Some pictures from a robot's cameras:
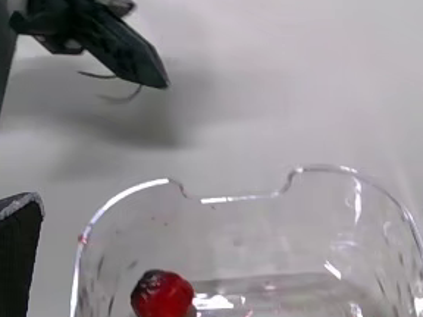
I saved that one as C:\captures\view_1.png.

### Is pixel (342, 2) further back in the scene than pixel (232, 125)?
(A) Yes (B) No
A

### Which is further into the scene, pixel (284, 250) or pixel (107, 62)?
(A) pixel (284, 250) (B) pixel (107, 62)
B

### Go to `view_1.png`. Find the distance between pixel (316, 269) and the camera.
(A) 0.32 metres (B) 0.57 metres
A

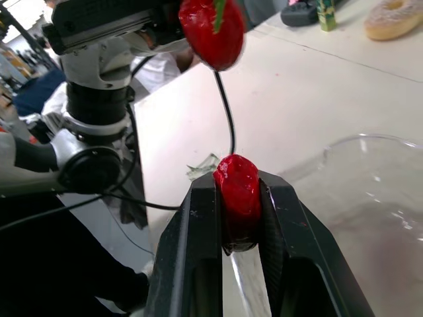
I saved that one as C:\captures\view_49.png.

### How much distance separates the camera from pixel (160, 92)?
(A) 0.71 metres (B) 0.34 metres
A

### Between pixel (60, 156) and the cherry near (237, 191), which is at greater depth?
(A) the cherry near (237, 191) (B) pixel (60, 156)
B

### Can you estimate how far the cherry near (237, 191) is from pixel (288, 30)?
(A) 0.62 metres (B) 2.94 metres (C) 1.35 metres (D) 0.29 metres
A

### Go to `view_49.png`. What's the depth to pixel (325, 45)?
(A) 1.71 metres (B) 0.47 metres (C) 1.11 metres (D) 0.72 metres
B

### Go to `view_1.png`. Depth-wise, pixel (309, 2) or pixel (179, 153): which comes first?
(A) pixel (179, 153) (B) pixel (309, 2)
A

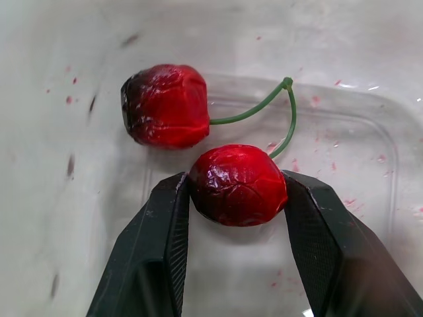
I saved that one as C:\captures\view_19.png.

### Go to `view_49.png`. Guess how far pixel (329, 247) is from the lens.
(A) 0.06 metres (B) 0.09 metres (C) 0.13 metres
A

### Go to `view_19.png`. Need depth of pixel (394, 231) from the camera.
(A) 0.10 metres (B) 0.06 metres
A

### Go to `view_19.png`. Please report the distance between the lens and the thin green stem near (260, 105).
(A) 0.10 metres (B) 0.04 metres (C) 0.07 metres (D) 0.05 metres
A

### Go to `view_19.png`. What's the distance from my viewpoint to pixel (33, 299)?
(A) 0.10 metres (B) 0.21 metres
A

